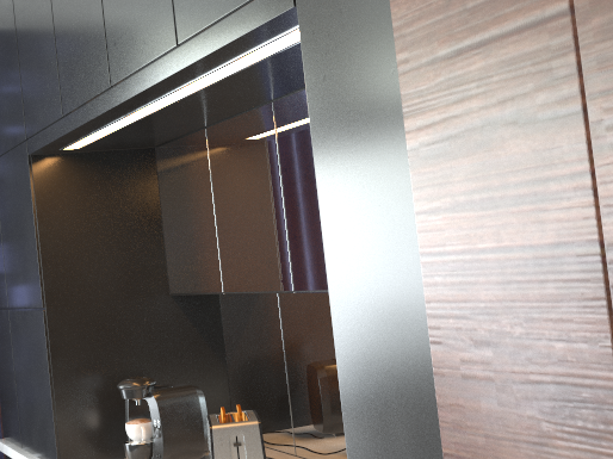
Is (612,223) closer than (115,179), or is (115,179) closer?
(612,223)

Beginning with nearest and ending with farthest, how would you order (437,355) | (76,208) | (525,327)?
1. (525,327)
2. (437,355)
3. (76,208)

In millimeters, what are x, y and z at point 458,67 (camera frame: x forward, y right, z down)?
(1220, 173, -186)

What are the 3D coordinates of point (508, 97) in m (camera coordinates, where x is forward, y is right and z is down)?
(1.15, 0.22, -0.14)

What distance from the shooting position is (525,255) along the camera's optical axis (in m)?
1.15

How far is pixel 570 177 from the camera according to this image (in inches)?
42.5

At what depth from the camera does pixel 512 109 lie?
1.15 metres

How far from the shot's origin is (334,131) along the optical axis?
176 cm

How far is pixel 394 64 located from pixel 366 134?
13cm

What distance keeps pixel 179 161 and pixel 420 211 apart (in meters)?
2.43

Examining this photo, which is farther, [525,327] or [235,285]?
[235,285]

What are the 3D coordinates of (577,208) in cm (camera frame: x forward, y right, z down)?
(108, 27, -2)

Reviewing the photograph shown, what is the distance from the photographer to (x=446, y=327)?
1289mm

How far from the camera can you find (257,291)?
10.5 feet

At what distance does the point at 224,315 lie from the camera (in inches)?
154

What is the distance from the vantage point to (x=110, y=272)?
12.3ft

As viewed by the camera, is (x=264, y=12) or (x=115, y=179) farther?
(x=115, y=179)

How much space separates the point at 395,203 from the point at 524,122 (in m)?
0.50

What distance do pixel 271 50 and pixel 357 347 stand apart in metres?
0.75

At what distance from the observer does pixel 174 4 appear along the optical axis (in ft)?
7.61

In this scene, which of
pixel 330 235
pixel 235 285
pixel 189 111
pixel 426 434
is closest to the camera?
pixel 426 434

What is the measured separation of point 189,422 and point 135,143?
982mm

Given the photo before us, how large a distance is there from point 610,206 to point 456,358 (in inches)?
12.5
